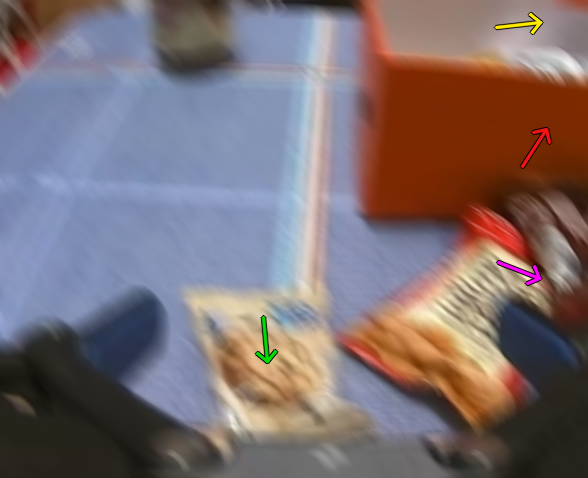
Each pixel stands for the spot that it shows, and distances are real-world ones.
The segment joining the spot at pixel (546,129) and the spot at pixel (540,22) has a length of 178 millimetres.
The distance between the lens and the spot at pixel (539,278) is 226 millimetres.
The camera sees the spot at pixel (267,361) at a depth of 215 millimetres.
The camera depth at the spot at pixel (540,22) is 360 millimetres.
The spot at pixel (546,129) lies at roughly 246 millimetres from the camera.
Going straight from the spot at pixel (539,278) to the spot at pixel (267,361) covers 133 millimetres.
